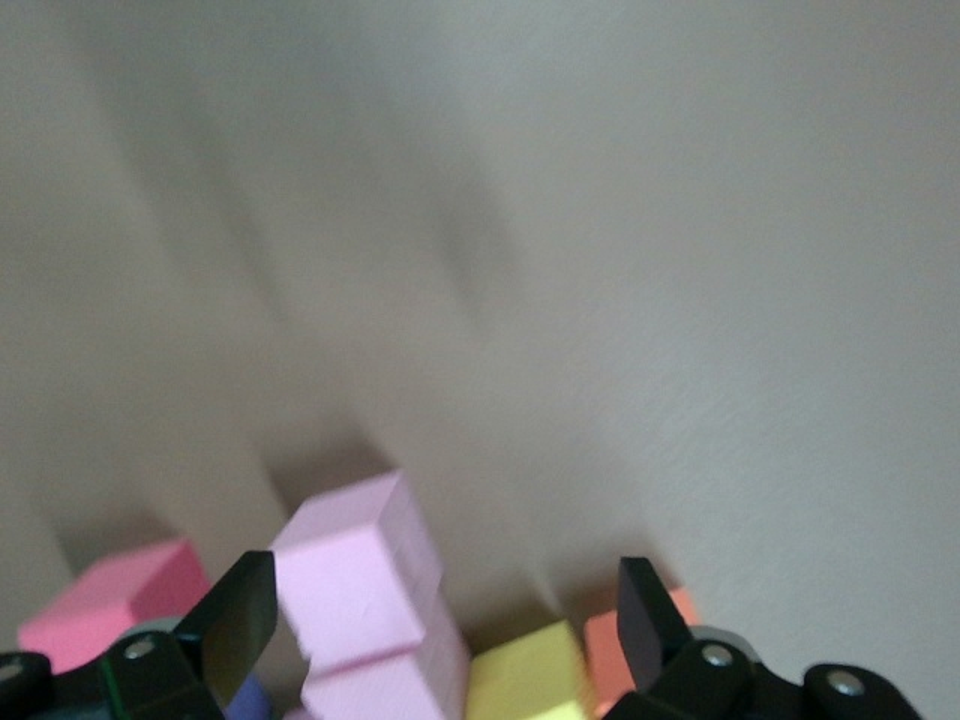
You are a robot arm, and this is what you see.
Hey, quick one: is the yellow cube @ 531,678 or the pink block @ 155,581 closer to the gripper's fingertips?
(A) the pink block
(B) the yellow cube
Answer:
(B) the yellow cube
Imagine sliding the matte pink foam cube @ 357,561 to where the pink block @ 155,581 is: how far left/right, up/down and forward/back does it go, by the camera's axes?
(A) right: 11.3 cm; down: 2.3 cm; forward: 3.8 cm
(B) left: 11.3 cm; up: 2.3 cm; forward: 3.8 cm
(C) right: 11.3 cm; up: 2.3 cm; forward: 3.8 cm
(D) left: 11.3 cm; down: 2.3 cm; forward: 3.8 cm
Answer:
(D) left: 11.3 cm; down: 2.3 cm; forward: 3.8 cm
